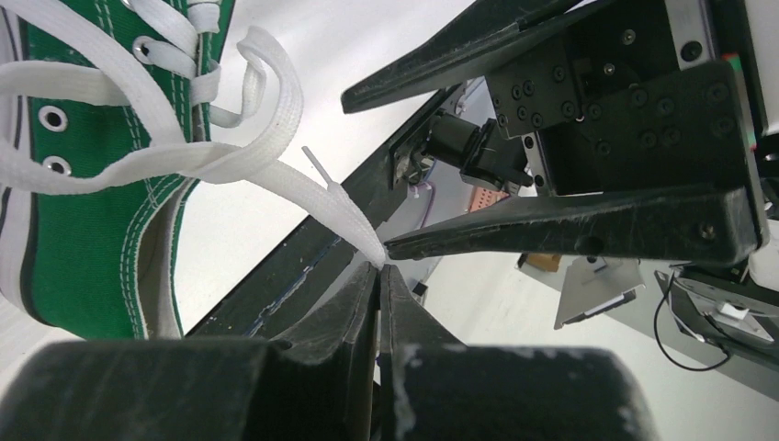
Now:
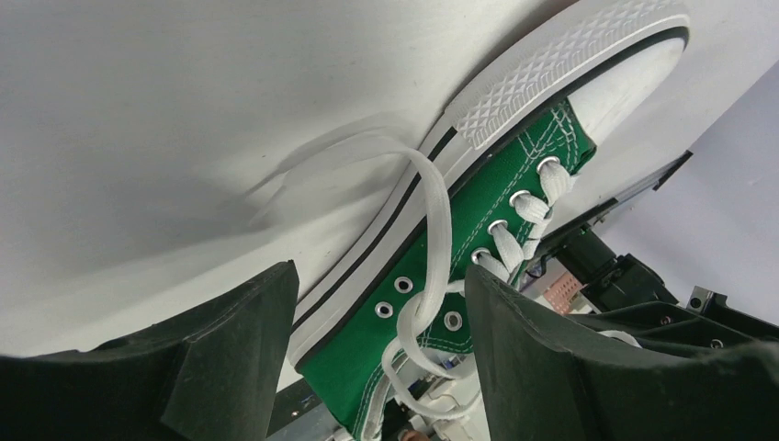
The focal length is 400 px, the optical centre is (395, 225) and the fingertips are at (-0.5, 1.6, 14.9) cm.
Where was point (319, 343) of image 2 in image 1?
[25, 263]
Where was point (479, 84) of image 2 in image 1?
out of view
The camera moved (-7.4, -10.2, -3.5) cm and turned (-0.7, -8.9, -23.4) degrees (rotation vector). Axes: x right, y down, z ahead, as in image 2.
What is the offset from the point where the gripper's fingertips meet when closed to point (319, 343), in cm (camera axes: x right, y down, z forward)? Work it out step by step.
Same point in image 1: (25, 263)
Lens distortion: small
Corrected for the turn = (25, 263) rotated by (0.7, 8.9, 23.4) degrees = (139, 133)
Shift in y = 133 - 343 = -210 px
Pixels from centre = 133 - 225 = -92 px
Depth = (focal length × move down - pixels from centre × move ahead) / shift = (400 × (-10.2) - (-92) × (-3.5)) / (-210) = (-4080 - 322) / (-210) = -4402 / (-210) = 21.0 cm
Right of the camera = (x - centre x) × depth / focal length = (319 - 395) × 21.0 / 400 = -4.0 cm
Down from the camera = (y - centre y) × depth / focal length = (343 - 225) × 21.0 / 400 = 6.2 cm
Offset = (right, down, depth) - fingertips = (-4.0, 6.2, 21.0) - (-0.5, 1.6, 14.9) = (-3.5, 4.6, 6.1) cm
Would the fingertips close on that exact spot? no
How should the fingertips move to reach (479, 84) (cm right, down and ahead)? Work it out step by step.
Same point in image 1: out of view, so can't triangulate
Depth by eye ≈ 15.1 cm
Right of the camera = (x - centre x) × depth / focal length = (479 - 395) × 15.1 / 400 = 3.2 cm
Down from the camera = (y - centre y) × depth / focal length = (84 - 225) × 15.1 / 400 = -5.3 cm
Offset = (right, down, depth) - fingertips = (3.2, -5.3, 15.1) - (-0.5, 1.6, 14.9) = (3.7, -6.9, 0.2) cm
Would the fingertips close on that exact spot? no
